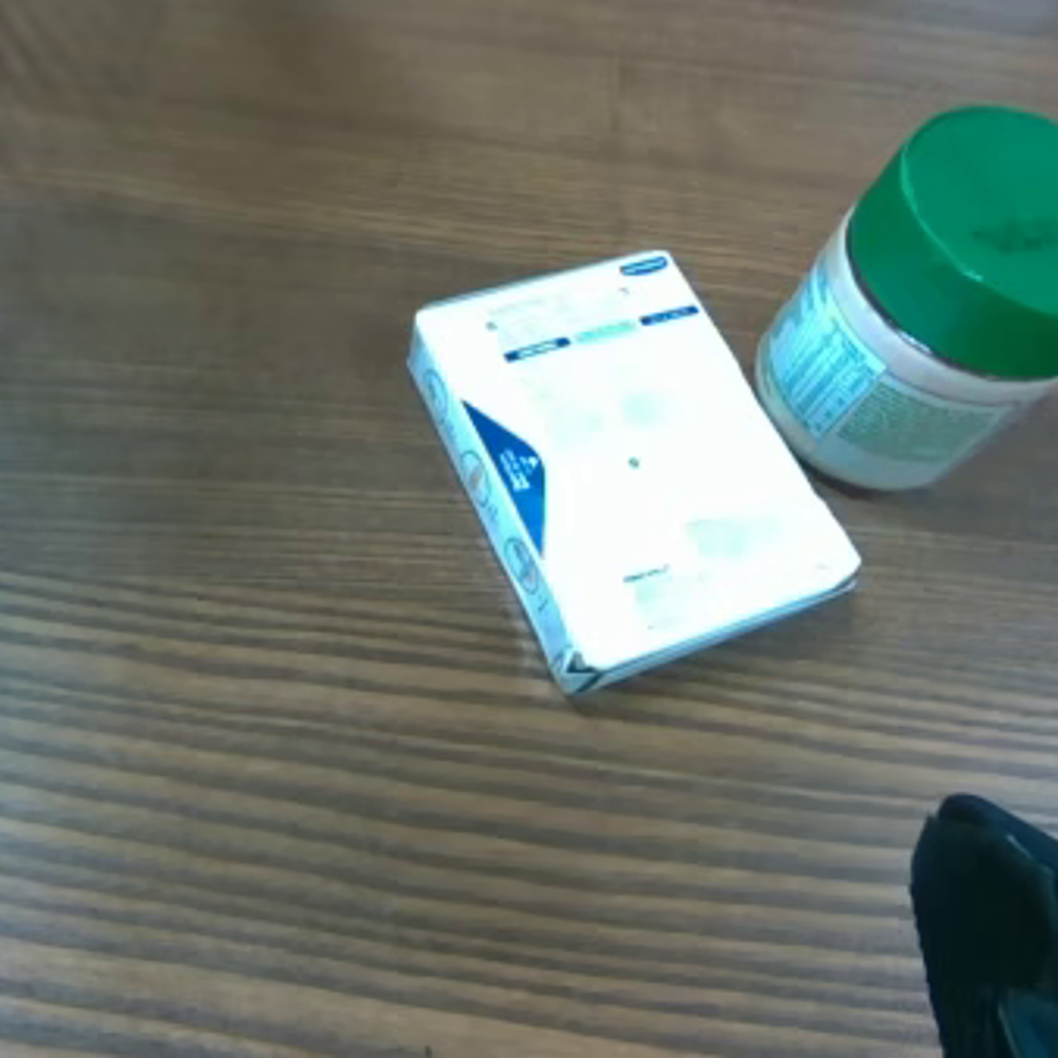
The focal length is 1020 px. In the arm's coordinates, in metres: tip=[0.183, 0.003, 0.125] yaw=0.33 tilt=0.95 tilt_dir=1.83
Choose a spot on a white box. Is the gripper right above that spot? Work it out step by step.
White box: pixel (665, 536)
Going straight down, the gripper lands at: (327, 961)
Gap right in the image ≈ 0.078 m
Gap up in the image ≈ 0.095 m
Image right, in the arm's axes = (cos(yaw), sin(yaw)) = (cos(0.33), sin(0.33)) = (0.946, 0.324)
Image up, in the arm's axes = (-sin(yaw), cos(yaw)) = (-0.324, 0.946)
Move = gap right * image right + gap up * image up = 0.078 * (0.946, 0.324) + 0.095 * (-0.324, 0.946) = (0.043, 0.115) m
Goal = tip + move = (0.183, 0.003) + (0.043, 0.115) = (0.226, 0.118) m
Length of the move = sqrt(0.043^2 + 0.115^2) = 0.123 m
Lined up (within 0.02 m)? 0.123 >= 0.02, so no
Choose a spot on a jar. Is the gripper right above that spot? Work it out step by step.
Jar: pixel (1000, 258)
Going straight down, the gripper lands at: (327, 961)
Gap right in the image ≈ 0.138 m
Gap up in the image ≈ 0.137 m
Image right, in the arm's axes = (cos(yaw), sin(yaw)) = (cos(0.33), sin(0.33)) = (0.946, 0.324)
Image up, in the arm's axes = (-sin(yaw), cos(yaw)) = (-0.324, 0.946)
Move = gap right * image right + gap up * image up = 0.138 * (0.946, 0.324) + 0.137 * (-0.324, 0.946) = (0.086, 0.174) m
Goal = tip + move = (0.183, 0.003) + (0.086, 0.174) = (0.269, 0.177) m
Length of the move = sqrt(0.086^2 + 0.174^2) = 0.194 m
Lined up (within 0.02 m)? 0.194 >= 0.02, so no
